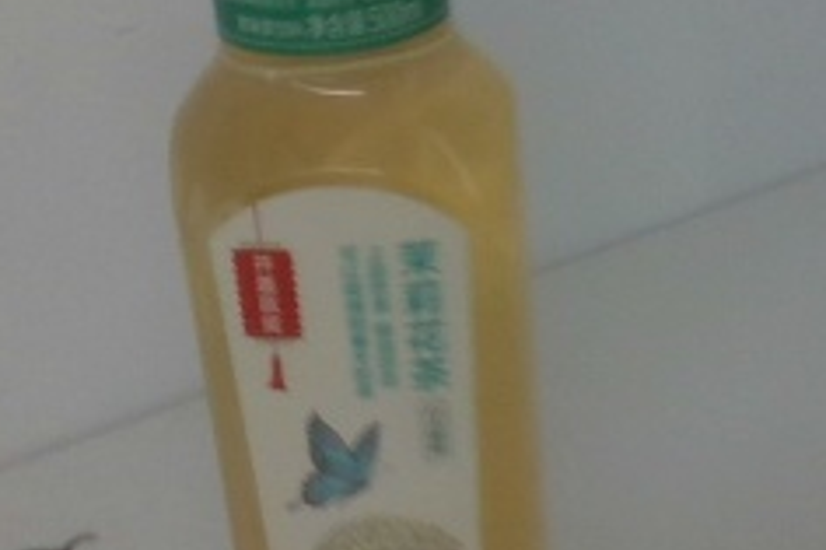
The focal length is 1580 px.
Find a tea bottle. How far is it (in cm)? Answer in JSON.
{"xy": [358, 236], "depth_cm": 25.9}
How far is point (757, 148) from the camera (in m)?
0.557
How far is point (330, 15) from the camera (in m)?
0.251
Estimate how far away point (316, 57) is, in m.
0.255
